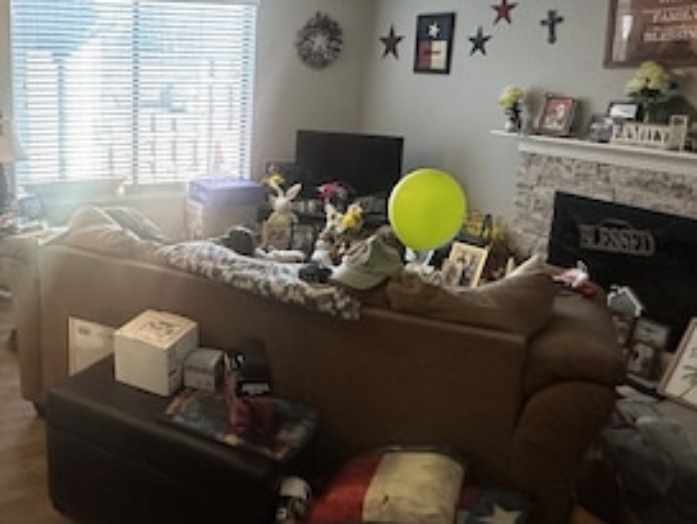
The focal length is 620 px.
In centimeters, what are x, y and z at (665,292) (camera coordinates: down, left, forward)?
(11, -153, 393)

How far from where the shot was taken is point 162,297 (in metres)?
2.23

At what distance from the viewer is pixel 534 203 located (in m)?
4.36

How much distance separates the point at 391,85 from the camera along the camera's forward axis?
5211 mm

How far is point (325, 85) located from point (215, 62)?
1006 mm

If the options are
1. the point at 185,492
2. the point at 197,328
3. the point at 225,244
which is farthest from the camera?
the point at 225,244

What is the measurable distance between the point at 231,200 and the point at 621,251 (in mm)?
2382

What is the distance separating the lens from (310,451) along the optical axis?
2.13 m

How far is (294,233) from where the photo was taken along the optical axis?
4.07 metres

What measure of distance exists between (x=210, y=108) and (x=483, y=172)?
2.04 m

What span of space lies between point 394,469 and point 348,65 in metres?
4.12

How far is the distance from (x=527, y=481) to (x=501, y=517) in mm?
196

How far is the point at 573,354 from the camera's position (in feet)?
6.25

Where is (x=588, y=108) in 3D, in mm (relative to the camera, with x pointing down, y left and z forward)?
(-927, -1290, 4073)

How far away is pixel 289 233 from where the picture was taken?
4.02 meters

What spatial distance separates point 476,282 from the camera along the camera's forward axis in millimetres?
3634

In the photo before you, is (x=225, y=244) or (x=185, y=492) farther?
(x=225, y=244)

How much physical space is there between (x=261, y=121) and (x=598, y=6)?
2372 mm

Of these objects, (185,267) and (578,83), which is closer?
(185,267)

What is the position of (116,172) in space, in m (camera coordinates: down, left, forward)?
(-0.68, 1.78, 4.42)

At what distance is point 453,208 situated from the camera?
298cm

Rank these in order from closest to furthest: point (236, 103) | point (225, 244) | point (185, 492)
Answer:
point (185, 492) < point (225, 244) < point (236, 103)

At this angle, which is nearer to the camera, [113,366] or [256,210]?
[113,366]
